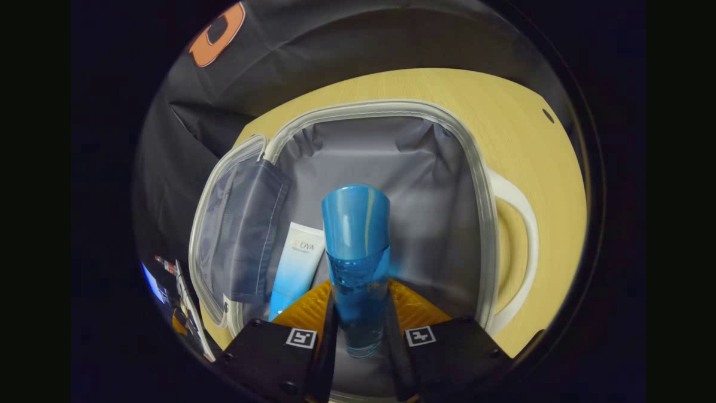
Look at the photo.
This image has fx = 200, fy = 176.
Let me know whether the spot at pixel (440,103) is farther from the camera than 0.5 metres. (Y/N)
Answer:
N
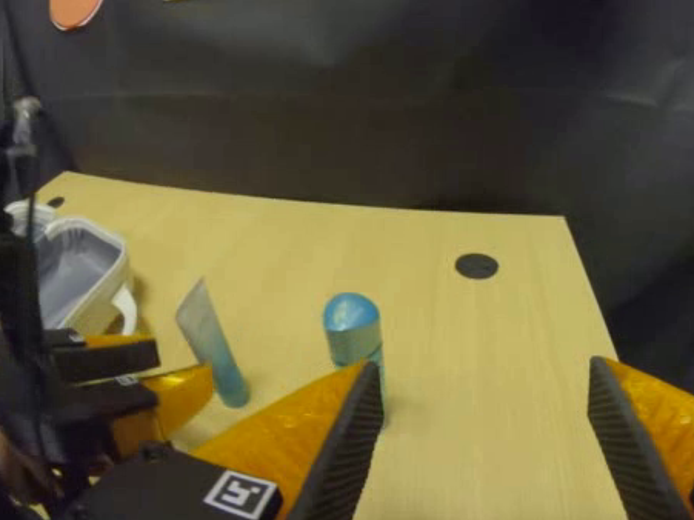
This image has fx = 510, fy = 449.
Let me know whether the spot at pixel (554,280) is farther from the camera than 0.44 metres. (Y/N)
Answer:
Y
